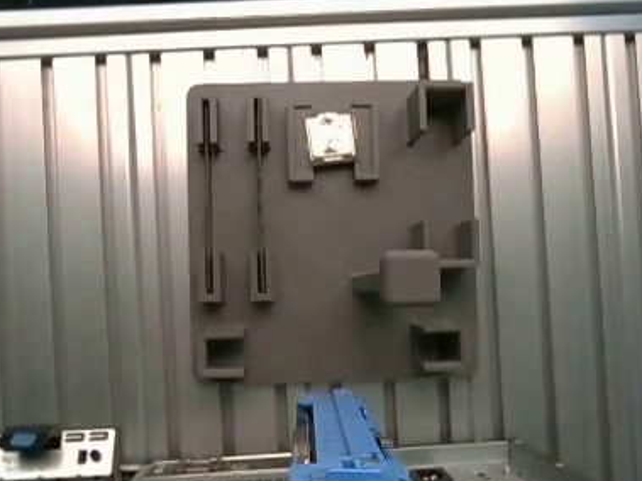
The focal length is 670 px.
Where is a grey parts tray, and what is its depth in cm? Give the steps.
Position in the image: (334, 231)
Opposite edges: (190, 236), (476, 228)
Span in the image = √((476 − 190)² + (236 − 228)²) = 286 px
Actual span ≈ 20.1 cm
Depth = focal length × actual span ÷ span in the image = 670 × 20.1 ÷ 286 = 47.1 cm
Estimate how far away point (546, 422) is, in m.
0.49
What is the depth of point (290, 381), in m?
0.48
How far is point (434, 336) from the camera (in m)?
0.47
